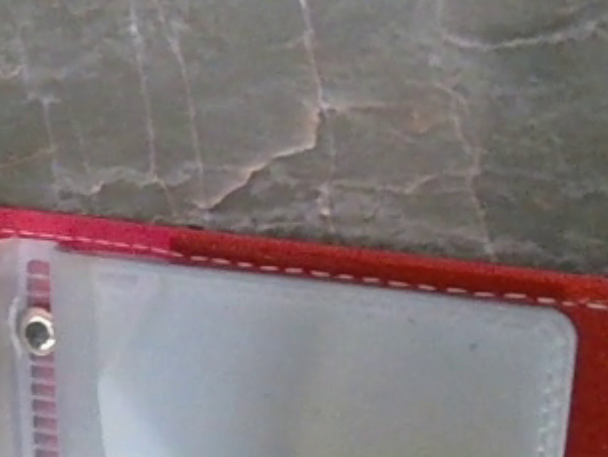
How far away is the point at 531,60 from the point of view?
3.18 inches

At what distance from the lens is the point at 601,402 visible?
82 mm

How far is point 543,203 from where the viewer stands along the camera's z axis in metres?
0.08

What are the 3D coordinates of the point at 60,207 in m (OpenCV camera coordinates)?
(-0.033, -0.003, 0.103)

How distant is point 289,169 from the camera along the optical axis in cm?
9.1

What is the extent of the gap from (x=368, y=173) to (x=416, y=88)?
0.035 ft

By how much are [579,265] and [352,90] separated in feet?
0.10

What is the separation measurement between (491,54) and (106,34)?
46 mm

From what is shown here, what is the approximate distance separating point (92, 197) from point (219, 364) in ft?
0.09

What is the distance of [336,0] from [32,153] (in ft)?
0.15

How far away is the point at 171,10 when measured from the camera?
0.09 meters

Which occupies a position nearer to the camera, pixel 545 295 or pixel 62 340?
pixel 545 295

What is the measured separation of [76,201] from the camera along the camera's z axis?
10.2 centimetres

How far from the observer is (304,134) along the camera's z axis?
0.295 feet

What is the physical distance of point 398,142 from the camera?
8.6 cm

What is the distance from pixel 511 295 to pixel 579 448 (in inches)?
0.71

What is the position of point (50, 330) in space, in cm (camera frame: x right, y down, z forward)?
(-3.5, 1.4, 10.4)

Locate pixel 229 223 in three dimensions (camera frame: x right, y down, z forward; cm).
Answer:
(-0.9, -0.1, 9.5)

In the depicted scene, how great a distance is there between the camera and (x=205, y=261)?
95mm
